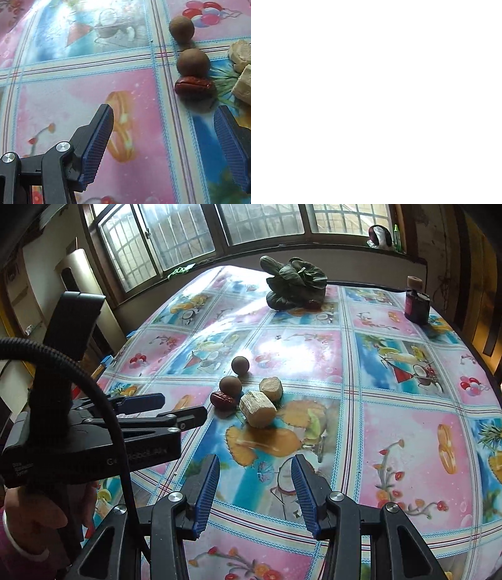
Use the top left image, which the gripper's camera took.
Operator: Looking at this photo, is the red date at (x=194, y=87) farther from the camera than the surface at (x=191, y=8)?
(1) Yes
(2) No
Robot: (2)
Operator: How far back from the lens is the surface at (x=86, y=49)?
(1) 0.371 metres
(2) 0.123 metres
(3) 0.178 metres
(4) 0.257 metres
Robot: (3)
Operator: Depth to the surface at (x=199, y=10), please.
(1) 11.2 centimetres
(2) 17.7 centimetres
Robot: (2)
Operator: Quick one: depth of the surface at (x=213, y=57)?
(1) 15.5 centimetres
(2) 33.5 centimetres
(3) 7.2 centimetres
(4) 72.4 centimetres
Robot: (1)
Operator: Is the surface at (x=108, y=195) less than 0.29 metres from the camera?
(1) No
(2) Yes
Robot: (2)
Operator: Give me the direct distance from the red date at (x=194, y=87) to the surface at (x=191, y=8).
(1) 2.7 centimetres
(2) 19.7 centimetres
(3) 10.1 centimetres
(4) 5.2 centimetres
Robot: (3)
